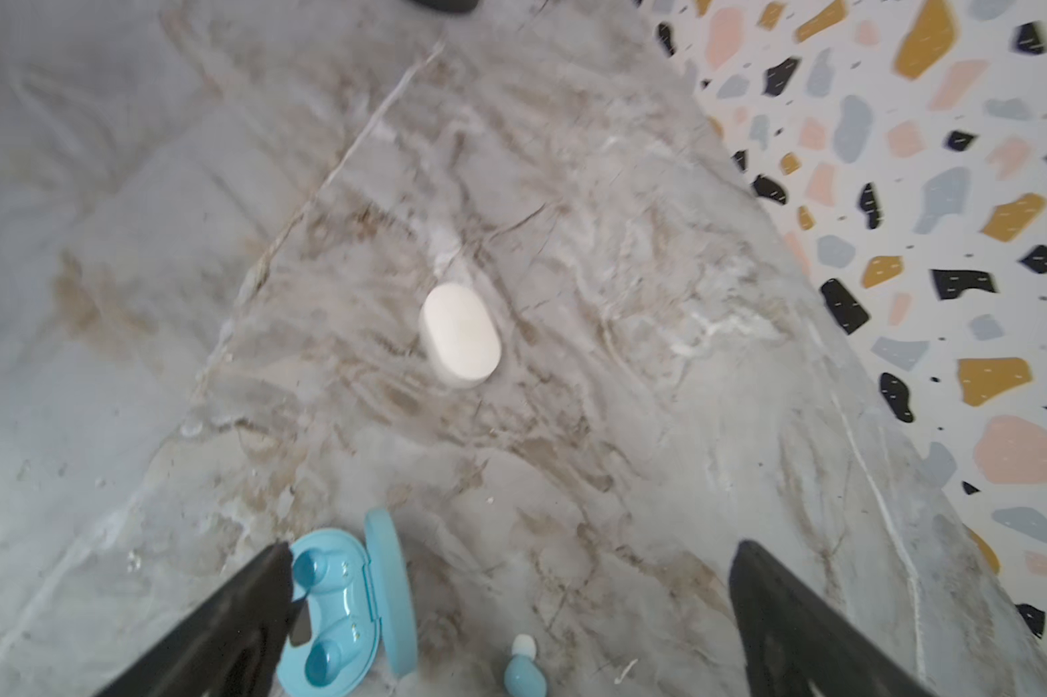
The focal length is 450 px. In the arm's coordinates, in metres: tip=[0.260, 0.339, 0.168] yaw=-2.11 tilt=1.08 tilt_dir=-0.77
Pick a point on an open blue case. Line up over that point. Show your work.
Open blue case: at (343, 607)
Spot straight below the gripper: (411, 591)
Offset right in the image ~ -0.022 m
Offset up in the image ~ -0.005 m
Image right, in the arm's axes = (cos(yaw), sin(yaw)) = (cos(-2.11), sin(-2.11)) = (-0.513, -0.858)
Image up, in the arm's axes = (-sin(yaw), cos(yaw)) = (0.858, -0.513)
Move = offset right * image right + offset up * image up = -0.022 * (-0.513, -0.858) + (-0.005) * (0.858, -0.513) = (0.007, 0.021) m
New position = tip + move = (0.260, 0.339) + (0.007, 0.021) = (0.267, 0.360) m
Length of the move = sqrt(0.007**2 + 0.021**2) = 0.022 m
Lined up before moving (within 0.02 m)? 0.022 >= 0.02, so no
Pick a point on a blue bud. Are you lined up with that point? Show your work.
Blue bud: at (522, 674)
Spot straight below the gripper: (411, 591)
Offset right in the image ~ 0.064 m
Offset up in the image ~ -0.028 m
Image right, in the arm's axes = (cos(yaw), sin(yaw)) = (cos(-2.11), sin(-2.11)) = (-0.513, -0.858)
Image up, in the arm's axes = (-sin(yaw), cos(yaw)) = (0.858, -0.513)
Move = offset right * image right + offset up * image up = 0.064 * (-0.513, -0.858) + (-0.028) * (0.858, -0.513) = (-0.057, -0.041) m
New position = tip + move = (0.260, 0.339) + (-0.057, -0.041) = (0.203, 0.298) m
Length of the move = sqrt((-0.057)**2 + (-0.041)**2) = 0.070 m
Lined up (within 0.02 m)? 0.070 >= 0.02, so no
